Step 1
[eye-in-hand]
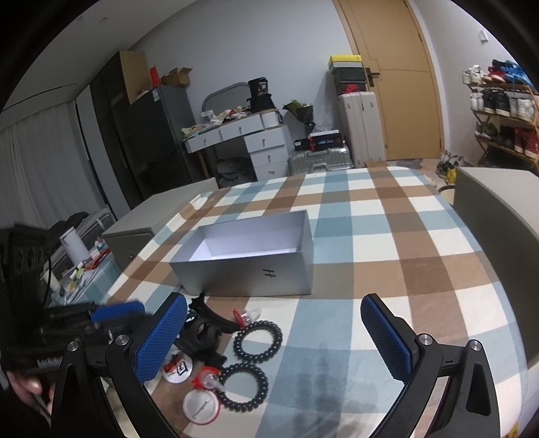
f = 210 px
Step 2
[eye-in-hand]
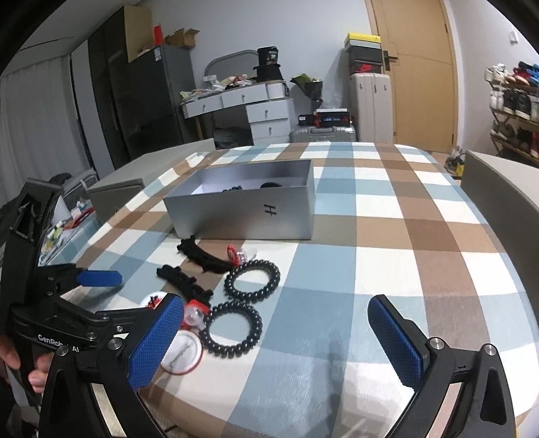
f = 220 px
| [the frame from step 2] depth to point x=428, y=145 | 178 centimetres |
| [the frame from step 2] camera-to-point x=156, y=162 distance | 60 centimetres |
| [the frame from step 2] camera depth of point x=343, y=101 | 183 centimetres |
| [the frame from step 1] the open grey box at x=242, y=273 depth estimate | 24 centimetres |
